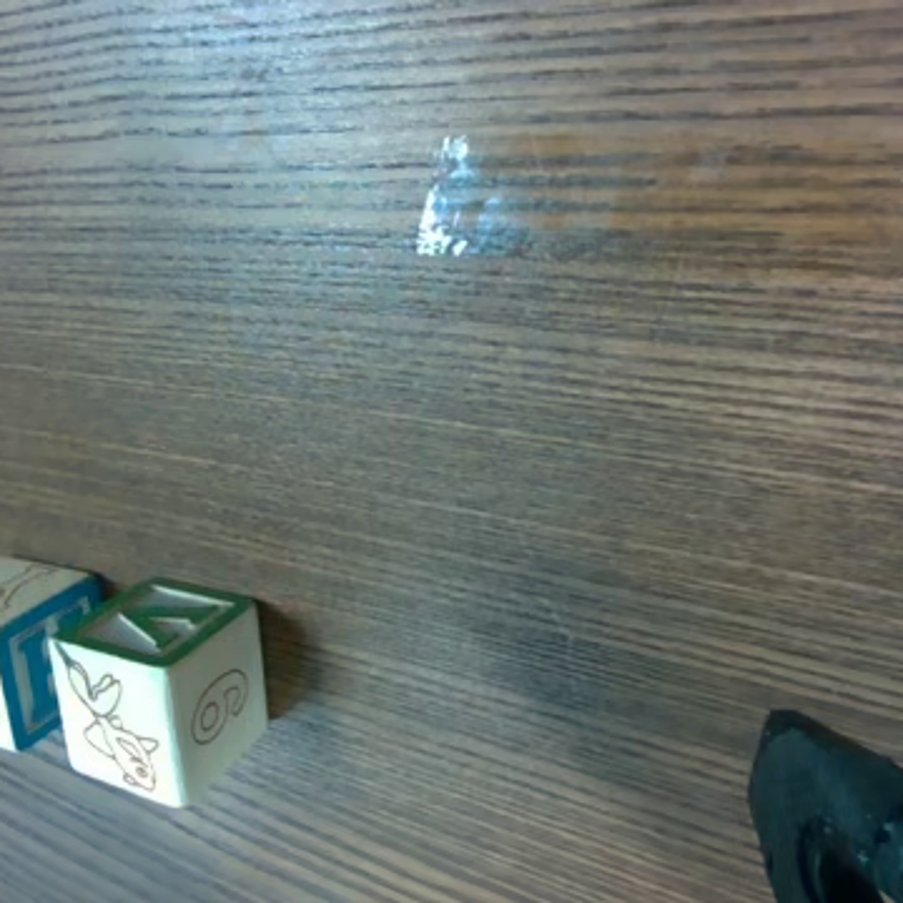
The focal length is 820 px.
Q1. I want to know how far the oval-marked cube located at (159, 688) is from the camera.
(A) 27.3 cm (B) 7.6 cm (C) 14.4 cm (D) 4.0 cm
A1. (C)

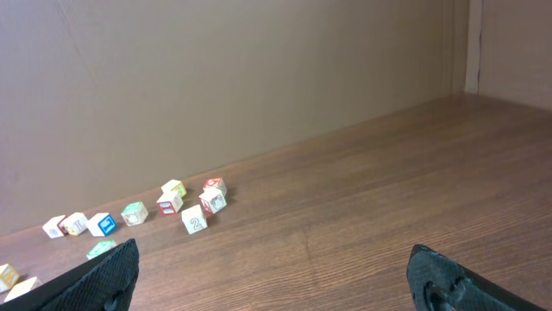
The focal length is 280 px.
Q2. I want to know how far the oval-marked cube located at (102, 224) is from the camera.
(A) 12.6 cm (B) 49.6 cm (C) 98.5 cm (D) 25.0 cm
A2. (B)

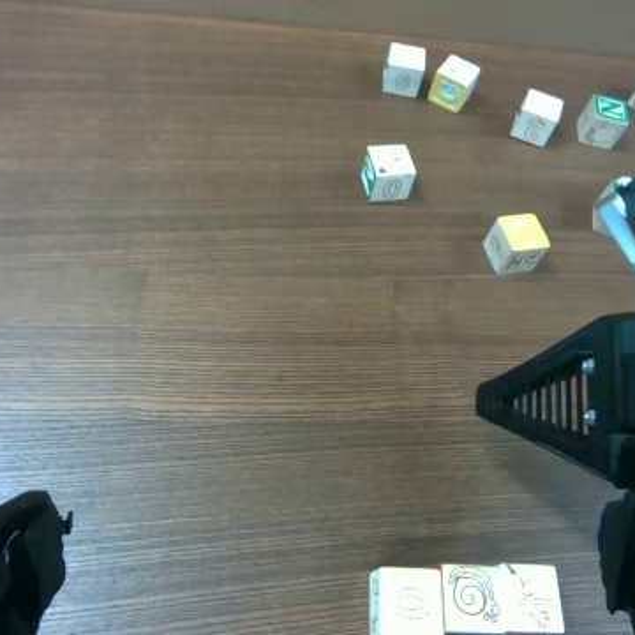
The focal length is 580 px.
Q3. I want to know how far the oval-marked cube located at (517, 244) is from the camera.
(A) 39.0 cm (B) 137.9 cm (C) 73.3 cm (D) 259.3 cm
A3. (A)

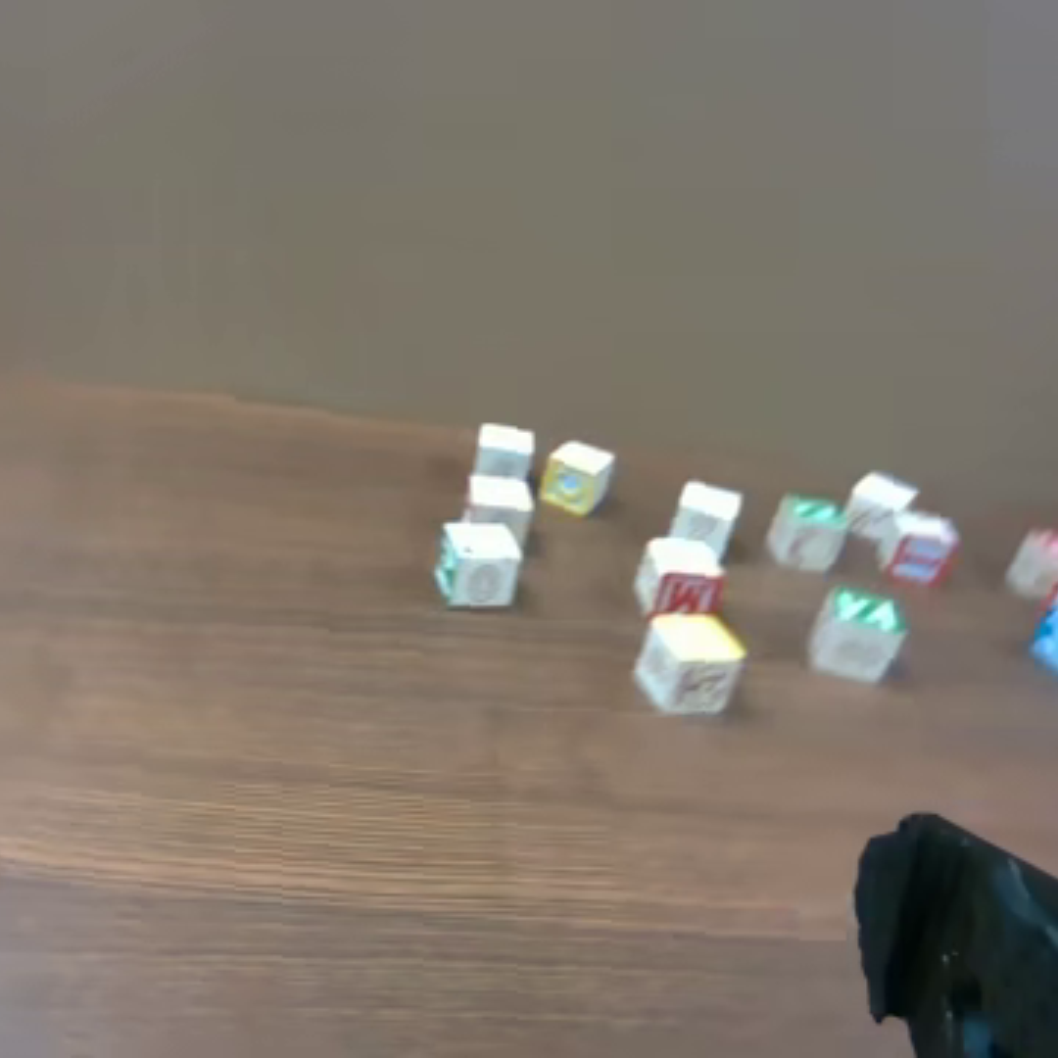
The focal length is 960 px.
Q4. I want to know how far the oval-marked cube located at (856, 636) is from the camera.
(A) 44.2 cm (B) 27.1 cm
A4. (A)

